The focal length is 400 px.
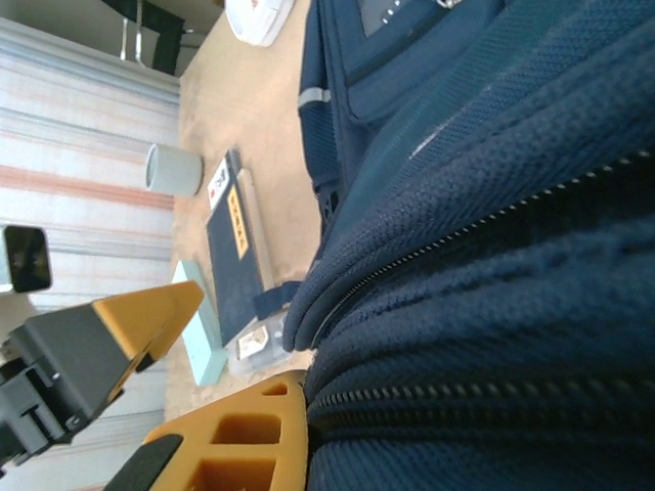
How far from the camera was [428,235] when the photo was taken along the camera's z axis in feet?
0.212

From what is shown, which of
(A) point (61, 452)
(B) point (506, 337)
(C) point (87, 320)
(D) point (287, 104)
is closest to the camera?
(B) point (506, 337)

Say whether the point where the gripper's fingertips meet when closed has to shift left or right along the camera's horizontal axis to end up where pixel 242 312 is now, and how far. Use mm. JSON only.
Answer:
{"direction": "left", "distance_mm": 95}

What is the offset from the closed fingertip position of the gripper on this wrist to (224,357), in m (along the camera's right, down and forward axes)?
(-0.126, 0.109, 0.409)

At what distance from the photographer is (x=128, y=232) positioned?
2.489 feet

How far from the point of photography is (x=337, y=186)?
30.3 centimetres

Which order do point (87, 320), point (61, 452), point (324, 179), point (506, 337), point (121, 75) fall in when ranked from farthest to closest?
point (121, 75), point (61, 452), point (324, 179), point (87, 320), point (506, 337)

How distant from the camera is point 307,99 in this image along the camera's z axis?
0.317 metres

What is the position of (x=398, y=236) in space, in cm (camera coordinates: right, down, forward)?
(1.2, -0.1, 6.6)

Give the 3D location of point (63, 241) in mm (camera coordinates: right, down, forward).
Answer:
(-453, -2, 694)

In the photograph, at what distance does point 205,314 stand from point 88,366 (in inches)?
13.32

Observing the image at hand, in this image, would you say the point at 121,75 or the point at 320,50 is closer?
the point at 320,50

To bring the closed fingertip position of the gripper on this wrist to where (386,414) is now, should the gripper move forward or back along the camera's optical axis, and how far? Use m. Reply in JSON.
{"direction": "back", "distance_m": 0.032}

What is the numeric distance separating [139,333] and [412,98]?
0.197 meters

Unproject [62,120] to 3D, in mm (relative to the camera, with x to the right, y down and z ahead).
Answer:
(-474, -222, 722)

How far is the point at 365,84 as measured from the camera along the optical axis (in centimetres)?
26.4

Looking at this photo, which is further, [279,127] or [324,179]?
[279,127]

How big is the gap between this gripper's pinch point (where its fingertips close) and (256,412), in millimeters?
26

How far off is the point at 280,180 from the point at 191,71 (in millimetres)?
460

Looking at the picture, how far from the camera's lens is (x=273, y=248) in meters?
0.439

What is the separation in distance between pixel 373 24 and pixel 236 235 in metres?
0.303

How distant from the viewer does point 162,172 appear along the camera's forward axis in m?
0.605

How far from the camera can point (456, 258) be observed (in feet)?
0.206

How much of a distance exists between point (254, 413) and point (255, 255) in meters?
0.384

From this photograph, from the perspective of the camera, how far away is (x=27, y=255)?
0.816 feet

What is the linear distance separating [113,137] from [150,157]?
19.8cm

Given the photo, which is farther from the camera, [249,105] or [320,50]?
[249,105]
